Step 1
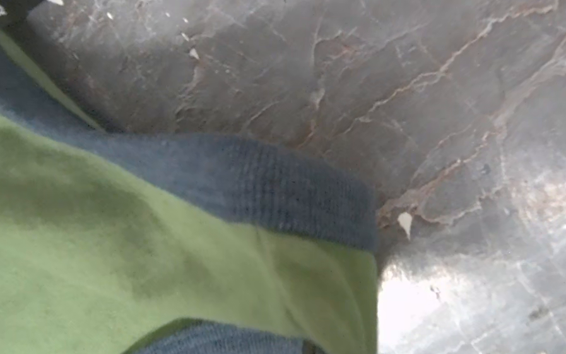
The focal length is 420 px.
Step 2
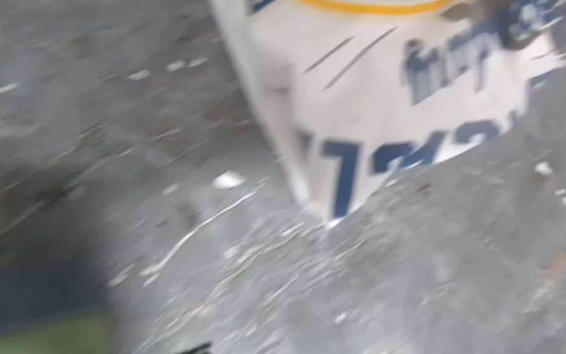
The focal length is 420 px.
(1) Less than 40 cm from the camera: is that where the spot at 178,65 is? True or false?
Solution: True
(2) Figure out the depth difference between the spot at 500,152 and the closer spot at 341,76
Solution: 5.5 cm
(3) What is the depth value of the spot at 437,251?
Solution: 19.5 cm
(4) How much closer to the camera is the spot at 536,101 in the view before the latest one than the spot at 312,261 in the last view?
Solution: 7.7 cm
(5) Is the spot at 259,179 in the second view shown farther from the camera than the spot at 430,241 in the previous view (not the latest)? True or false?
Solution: True
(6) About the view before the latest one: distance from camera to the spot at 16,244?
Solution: 15.6 cm
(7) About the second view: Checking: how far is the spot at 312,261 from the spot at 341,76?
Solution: 7.8 cm
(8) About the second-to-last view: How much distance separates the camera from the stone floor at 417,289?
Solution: 13.4 cm
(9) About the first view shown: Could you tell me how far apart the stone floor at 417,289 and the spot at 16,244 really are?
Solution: 12.7 cm
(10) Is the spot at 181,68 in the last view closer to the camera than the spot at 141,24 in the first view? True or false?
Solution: False
